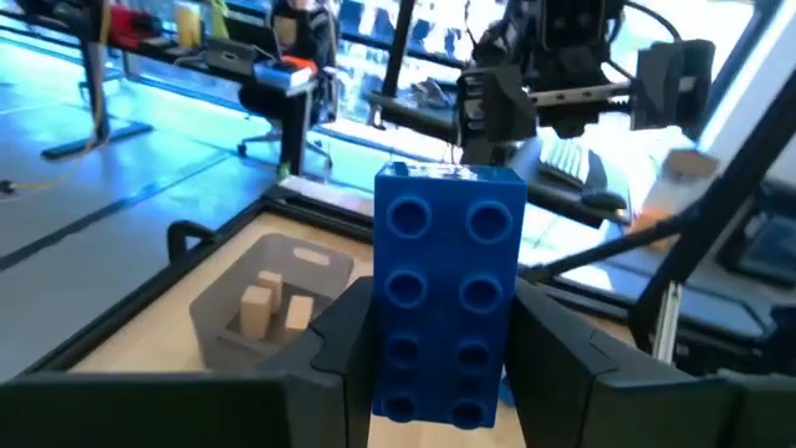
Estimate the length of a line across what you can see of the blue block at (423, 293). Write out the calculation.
True size ~ 3.0 cm
Edges: (374, 290), (510, 300)
Size in the image = sqrt((510 - 374)**2 + (300 - 290)**2) = 136 px
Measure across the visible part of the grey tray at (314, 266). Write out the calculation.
True size ~ 21.6 cm
Edges: (202, 357), (322, 246)
Size in the image = sqrt((322 - 202)**2 + (357 - 246)**2) = 163 px
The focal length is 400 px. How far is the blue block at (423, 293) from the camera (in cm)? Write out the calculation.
Distance from the camera = focal length * true size / size in the image = 400 * 3.0 / 136 = 8.8 cm
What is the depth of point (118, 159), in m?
2.717
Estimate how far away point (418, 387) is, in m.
0.096
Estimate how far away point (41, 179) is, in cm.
229.4
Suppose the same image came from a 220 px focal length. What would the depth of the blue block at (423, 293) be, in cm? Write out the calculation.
Distance from the camera = focal length * true size / size in the image = 220 * 3.0 / 136 = 4.9 cm
